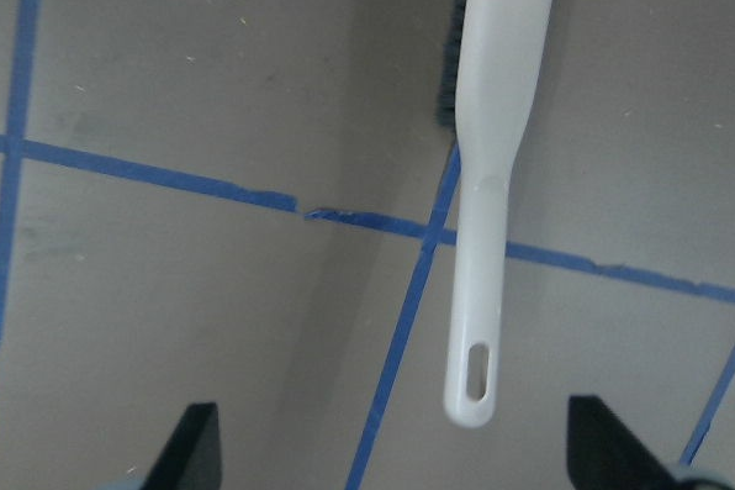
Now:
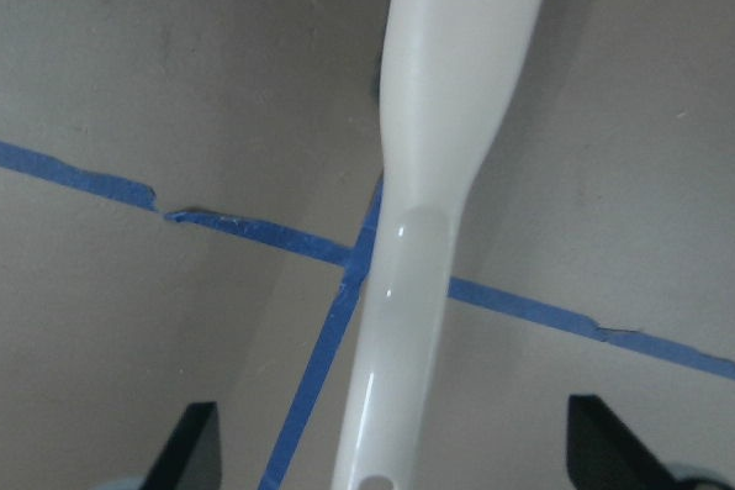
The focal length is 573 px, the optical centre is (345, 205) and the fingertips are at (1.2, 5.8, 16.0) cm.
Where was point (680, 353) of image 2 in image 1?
[652, 278]
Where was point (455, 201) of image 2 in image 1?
[506, 172]
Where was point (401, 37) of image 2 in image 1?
[468, 75]
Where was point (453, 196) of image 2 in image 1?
[505, 169]
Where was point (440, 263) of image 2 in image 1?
[502, 211]
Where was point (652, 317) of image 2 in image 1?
[630, 254]
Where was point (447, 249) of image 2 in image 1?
[504, 203]
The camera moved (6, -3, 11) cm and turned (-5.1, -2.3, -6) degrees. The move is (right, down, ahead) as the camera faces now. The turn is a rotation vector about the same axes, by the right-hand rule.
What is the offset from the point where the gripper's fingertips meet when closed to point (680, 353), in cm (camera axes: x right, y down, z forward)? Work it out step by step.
Same point in image 1: (652, 278)
Lens distortion: small
Without the rotation = (652, 278) rotated by (5.1, 2.3, 6) degrees = (672, 261)
Shift in y = 261 - 353 = -92 px
Pixels from centre = 261 - 205 = 56 px
Depth = (focal length * move down - pixels from centre * move ahead) / shift = (573 * (-3) - 56 * 11) / (-92) = (-1719 - 616) / (-92) = -2335 / (-92) = 25.4 cm
Right of the camera = (x - centre x) * depth / focal length = (680 - 345) * 25.4 / 573 = 14.8 cm
Down from the camera = (y - centre y) * depth / focal length = (353 - 205) * 25.4 / 573 = 6.6 cm
From the fingertips = (right, down, depth) - fingertips = (14.8, 6.6, 25.4) - (1.2, 5.8, 16.0) = (13.6, 0.8, 9.4) cm
Between the fingers? no
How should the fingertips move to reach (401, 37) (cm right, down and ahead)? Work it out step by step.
Same point in image 1: (468, 75)
Lens distortion: small
Without the rotation = (468, 75) rotated by (5.1, 2.3, 6) degrees = (512, 34)
Shift in x = 512 - 401 = 111 px
Pixels from centre = 512 - 345 = 167 px
Depth = (focal length * move right - pixels from centre * move ahead) / shift = (573 * 6 - 167 * 11) / 111 = (3438 - 1837) / 111 = 1601 / 111 = 14.4 cm
Right of the camera = (x - centre x) * depth / focal length = (401 - 345) * 14.4 / 573 = 1.4 cm
Down from the camera = (y - centre y) * depth / focal length = (37 - 205) * 14.4 / 573 = -4.2 cm
From the fingertips = (right, down, depth) - fingertips = (1.4, -4.2, 14.4) - (1.2, 5.8, 16.0) = (0.2, -10.0, -1.6) cm
Between the fingers? no
